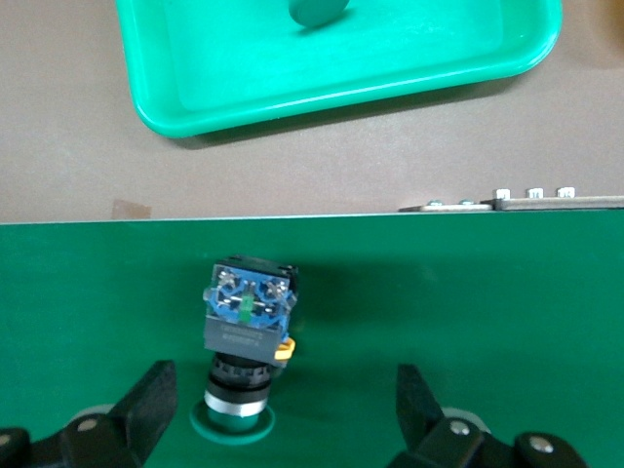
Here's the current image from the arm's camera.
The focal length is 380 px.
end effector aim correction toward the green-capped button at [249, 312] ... Left 1 inch, then up 1 inch
